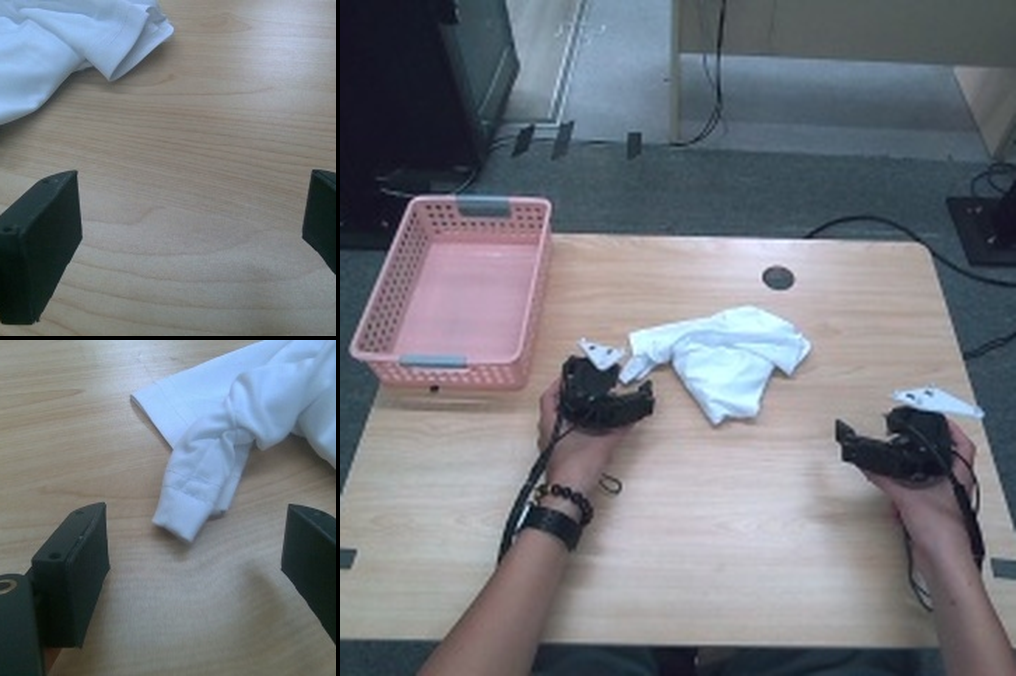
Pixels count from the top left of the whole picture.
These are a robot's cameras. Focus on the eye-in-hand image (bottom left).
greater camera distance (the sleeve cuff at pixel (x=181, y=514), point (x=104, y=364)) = point (x=104, y=364)
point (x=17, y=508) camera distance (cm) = 11.9
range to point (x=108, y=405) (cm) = 15.2
